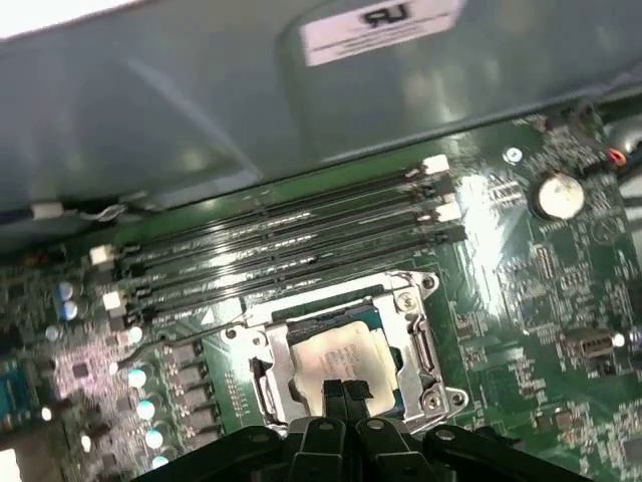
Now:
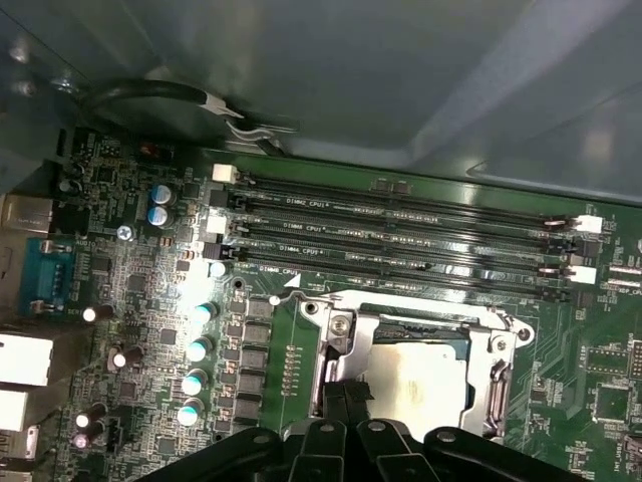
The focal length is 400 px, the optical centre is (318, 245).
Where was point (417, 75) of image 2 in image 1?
[152, 137]
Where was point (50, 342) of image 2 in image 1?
[11, 450]
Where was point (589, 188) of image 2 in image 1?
[428, 130]
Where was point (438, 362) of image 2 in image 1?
[355, 338]
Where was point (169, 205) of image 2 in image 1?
[76, 296]
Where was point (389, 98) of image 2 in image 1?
[164, 154]
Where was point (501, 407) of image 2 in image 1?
[429, 355]
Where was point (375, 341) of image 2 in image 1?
[293, 343]
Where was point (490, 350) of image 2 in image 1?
[398, 310]
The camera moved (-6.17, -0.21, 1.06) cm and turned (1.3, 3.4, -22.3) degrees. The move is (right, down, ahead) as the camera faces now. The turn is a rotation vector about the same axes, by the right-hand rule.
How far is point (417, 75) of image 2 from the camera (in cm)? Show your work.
In image 1: (152, 137)
Lens distortion: small
Corrected for the turn = (152, 137) rotated by (-1.3, -3.4, 22.3) degrees = (179, 84)
Shift in x = 179 − 417 = -238 px
Pixels from centre = 179 − 318 = -139 px
Depth = (focal length × move right − pixels from centre × move ahead) ÷ shift = (400 × (-6.17) − (-139) × 1.06) ÷ (-238) = (-2468 − (-147.34)) ÷ (-238) = -2320.66 ÷ (-238) = 9.8 cm
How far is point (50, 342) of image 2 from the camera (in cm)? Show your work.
In image 1: (11, 450)
Lens distortion: small
Corrected for the turn = (11, 450) rotated by (-1.3, -3.4, 22.3) degrees = (-93, 327)
Shift in x = -93 − 50 = -143 px
Pixels from centre = -93 − 318 = -411 px
Depth = (focal length × move right − pixels from centre × move ahead) ÷ shift = (400 × (-6.17) − (-411) × 1.06) ÷ (-143) = (-2468 − (-435.66)) ÷ (-143) = -2032.34 ÷ (-143) = 14.2 cm
